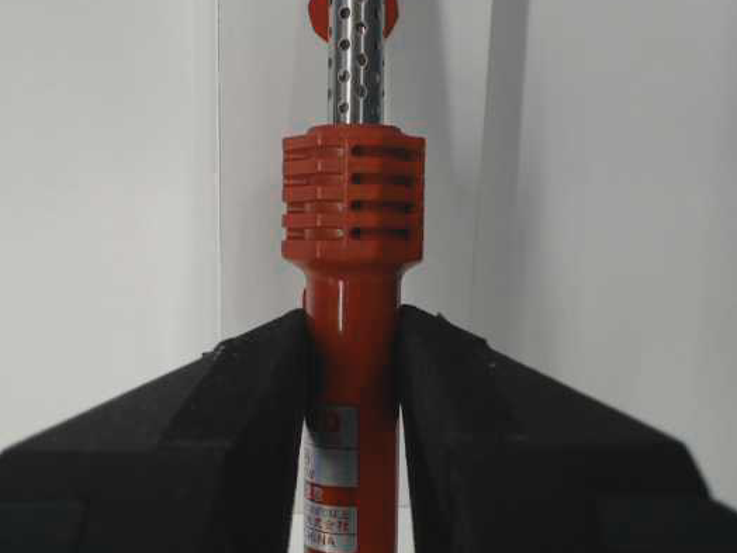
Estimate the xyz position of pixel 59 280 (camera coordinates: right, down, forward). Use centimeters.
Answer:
(-7.1, 0.1, 20.8)

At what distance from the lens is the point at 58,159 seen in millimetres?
201

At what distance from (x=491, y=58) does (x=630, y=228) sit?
5.5 cm

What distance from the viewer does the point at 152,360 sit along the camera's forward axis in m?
0.22

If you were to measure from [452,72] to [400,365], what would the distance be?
0.07 meters

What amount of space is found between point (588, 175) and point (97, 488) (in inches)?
6.56

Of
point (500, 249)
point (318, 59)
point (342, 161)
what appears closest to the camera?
point (342, 161)

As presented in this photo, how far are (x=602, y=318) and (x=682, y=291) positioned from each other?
21 mm

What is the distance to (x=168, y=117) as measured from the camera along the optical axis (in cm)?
19.9

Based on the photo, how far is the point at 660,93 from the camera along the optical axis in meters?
0.22

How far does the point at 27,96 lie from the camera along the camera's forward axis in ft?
0.64

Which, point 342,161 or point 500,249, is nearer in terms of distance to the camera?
point 342,161

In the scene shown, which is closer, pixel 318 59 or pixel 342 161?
pixel 342 161

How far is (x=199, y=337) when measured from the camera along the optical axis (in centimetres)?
21.4

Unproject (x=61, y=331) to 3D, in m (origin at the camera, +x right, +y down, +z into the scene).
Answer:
(-0.072, 0.013, 0.212)

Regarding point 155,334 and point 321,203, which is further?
point 155,334

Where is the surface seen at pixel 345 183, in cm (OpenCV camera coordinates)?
(-0.4, -1.5, 14.7)

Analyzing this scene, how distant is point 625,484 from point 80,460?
0.155ft

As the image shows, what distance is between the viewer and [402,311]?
0.16 meters

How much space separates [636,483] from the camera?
0.259 ft

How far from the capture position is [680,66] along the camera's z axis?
0.707 feet

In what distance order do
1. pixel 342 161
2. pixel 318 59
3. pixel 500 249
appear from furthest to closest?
pixel 500 249, pixel 318 59, pixel 342 161

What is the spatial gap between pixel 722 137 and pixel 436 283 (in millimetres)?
79
